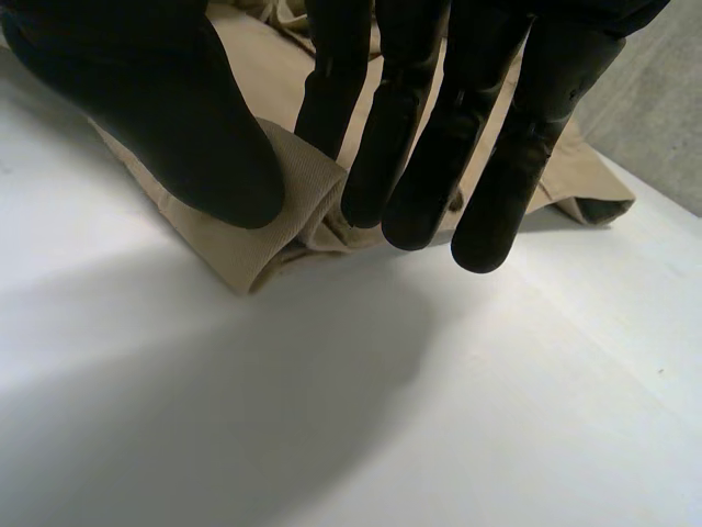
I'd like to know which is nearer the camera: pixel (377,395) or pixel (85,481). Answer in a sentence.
Comparing pixel (377,395) with pixel (85,481), the nearer to the camera is pixel (85,481).
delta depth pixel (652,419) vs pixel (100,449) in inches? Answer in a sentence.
Along the optical axis, pixel (652,419) is offset behind pixel (100,449) by 3.0 inches.
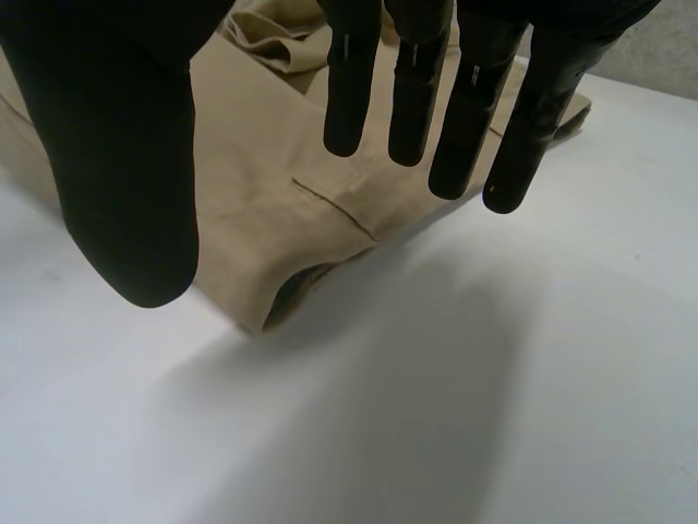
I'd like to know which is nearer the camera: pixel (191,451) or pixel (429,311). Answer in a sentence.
Comparing pixel (191,451) with pixel (429,311), the nearer to the camera is pixel (191,451).
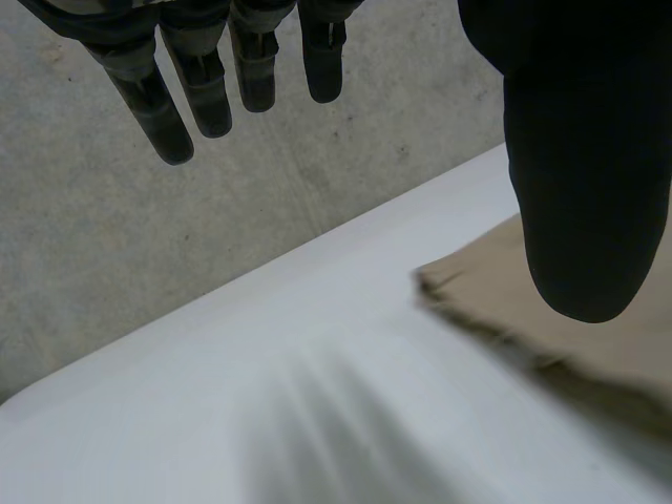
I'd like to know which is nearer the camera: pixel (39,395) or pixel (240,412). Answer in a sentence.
Comparing pixel (39,395) with pixel (240,412), the nearer to the camera is pixel (240,412).
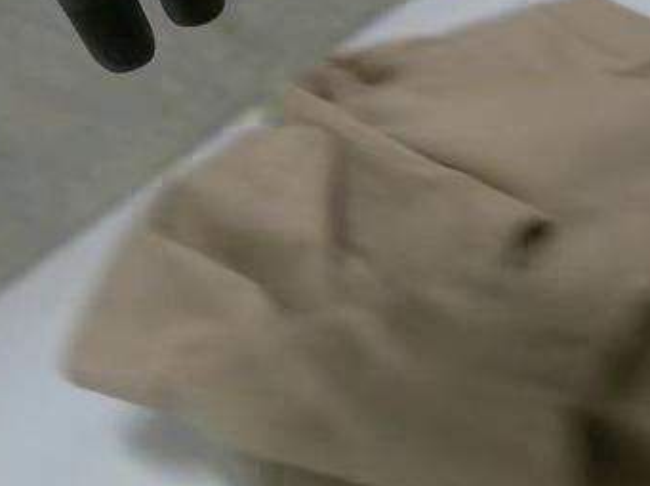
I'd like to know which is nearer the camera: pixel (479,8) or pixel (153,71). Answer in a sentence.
Comparing pixel (479,8) with pixel (153,71), the nearer to the camera is pixel (479,8).
